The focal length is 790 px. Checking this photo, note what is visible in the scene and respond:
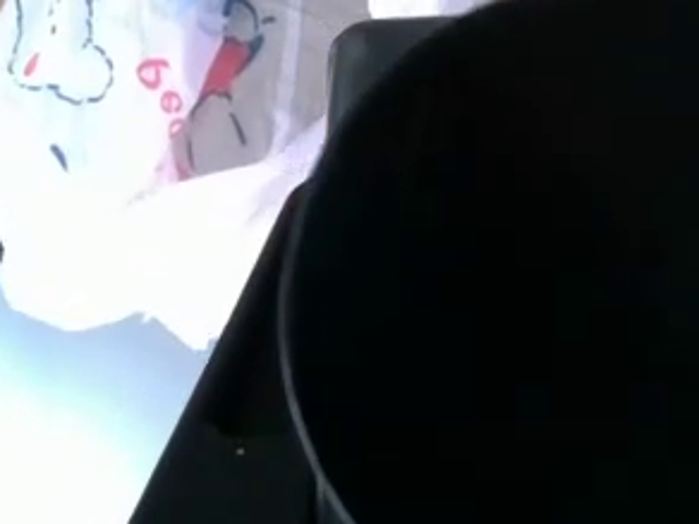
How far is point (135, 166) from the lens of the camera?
0.373m

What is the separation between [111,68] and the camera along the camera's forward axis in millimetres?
367

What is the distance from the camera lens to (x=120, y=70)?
1.209 feet

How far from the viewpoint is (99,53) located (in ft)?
1.199

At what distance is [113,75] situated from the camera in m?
0.367

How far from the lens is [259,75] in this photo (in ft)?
1.266

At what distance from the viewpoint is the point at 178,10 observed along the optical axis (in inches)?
15.25

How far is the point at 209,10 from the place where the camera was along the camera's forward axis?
15.43 inches

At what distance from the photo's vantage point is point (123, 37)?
37.0 cm
